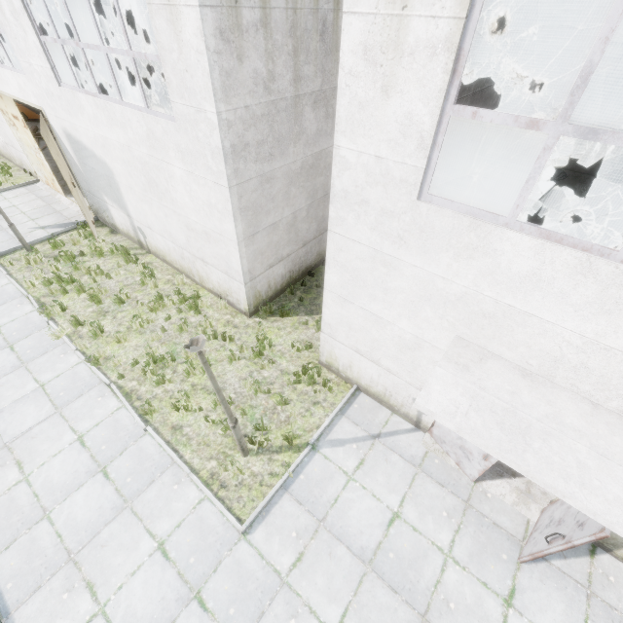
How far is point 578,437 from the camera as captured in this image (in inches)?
150

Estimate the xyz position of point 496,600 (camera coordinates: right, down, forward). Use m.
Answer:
(2.98, 4.64, 5.01)

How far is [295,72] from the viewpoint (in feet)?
21.7

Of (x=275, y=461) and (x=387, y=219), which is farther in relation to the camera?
(x=275, y=461)

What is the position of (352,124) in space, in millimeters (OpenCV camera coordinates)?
(554, -2510, 4172)

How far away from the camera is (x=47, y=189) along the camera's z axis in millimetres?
15164

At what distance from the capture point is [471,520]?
578 cm

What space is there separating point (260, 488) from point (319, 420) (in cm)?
185

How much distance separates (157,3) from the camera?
5117mm

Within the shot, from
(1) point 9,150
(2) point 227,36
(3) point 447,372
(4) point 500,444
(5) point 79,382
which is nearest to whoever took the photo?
(4) point 500,444

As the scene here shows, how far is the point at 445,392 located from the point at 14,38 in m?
14.6

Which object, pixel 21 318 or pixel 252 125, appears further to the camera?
pixel 21 318

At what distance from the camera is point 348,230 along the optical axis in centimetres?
518

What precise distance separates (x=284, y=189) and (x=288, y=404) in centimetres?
536

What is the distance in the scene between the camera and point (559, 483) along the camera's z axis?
3.44 meters

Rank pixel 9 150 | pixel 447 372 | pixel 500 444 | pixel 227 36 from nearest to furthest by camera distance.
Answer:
pixel 500 444, pixel 447 372, pixel 227 36, pixel 9 150

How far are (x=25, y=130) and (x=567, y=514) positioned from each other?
812 inches

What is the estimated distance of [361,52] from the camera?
364cm

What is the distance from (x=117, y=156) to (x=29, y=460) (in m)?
7.98

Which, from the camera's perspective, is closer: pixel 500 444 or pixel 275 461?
pixel 500 444

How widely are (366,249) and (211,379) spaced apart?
3251 mm

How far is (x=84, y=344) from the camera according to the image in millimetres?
8211

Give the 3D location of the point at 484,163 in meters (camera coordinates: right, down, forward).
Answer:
(6.83, -5.87, 12.32)
